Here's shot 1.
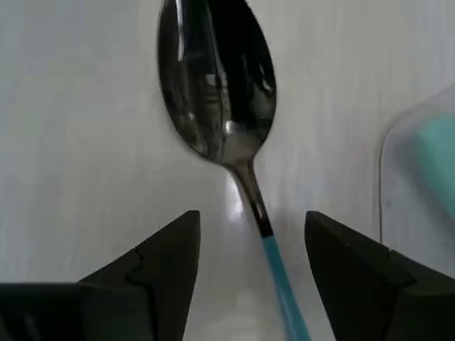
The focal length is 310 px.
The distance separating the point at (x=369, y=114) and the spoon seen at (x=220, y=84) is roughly 6.6 cm.
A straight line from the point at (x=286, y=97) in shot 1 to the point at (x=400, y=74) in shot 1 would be 5.4 cm long.
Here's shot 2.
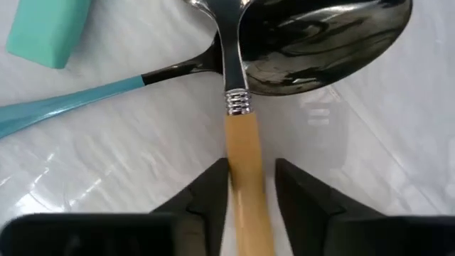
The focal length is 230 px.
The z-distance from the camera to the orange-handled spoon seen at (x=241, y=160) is 9.6 cm.
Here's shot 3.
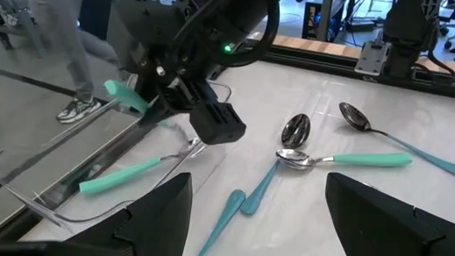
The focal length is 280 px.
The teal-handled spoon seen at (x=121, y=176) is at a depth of 39.6 cm.
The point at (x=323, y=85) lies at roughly 59.9 cm from the camera.
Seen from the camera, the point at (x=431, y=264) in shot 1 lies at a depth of 13.1 cm.
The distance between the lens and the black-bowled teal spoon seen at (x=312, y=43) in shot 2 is 9.2 cm.
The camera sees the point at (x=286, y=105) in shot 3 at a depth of 54.8 cm.
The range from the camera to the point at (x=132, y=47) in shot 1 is 12.0 cm.
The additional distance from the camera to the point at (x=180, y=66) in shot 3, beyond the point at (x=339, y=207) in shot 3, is 16.0 cm.
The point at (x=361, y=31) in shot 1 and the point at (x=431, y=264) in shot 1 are 10.6 cm apart.
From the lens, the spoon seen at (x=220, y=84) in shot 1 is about 12.0 cm away.
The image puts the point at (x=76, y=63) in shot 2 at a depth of 9.7 cm.
